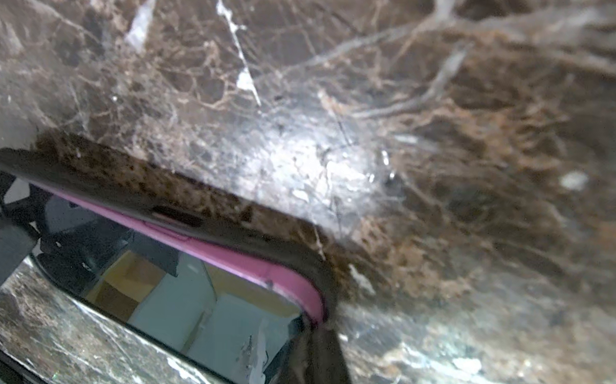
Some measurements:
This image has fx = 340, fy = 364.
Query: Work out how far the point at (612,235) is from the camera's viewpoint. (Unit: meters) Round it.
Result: 0.07
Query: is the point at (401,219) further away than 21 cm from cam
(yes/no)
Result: No.
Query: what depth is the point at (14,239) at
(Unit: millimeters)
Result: 143
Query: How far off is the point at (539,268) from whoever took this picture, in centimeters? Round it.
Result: 8
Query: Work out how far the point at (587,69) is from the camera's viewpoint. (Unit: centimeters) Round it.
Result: 6
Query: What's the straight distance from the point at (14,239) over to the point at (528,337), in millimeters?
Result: 181
